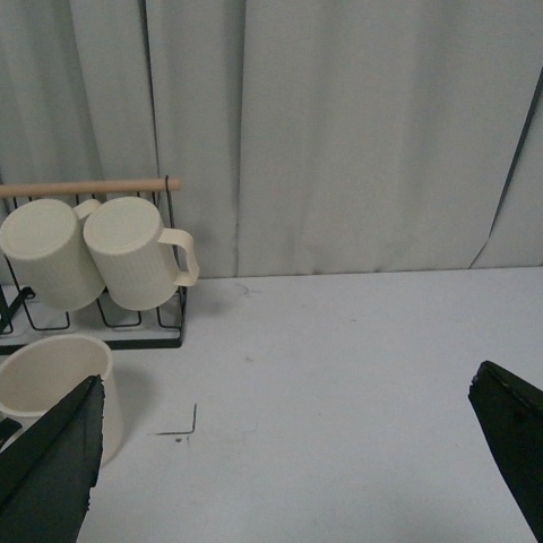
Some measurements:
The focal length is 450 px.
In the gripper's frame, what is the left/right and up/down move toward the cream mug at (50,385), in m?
Left: 0.169 m and down: 0.211 m
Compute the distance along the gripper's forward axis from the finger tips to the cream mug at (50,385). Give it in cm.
21.9 cm
